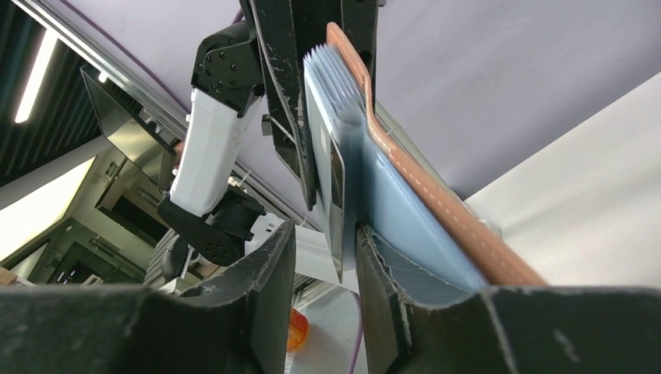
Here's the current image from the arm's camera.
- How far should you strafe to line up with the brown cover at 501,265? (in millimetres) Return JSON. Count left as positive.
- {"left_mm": -42}
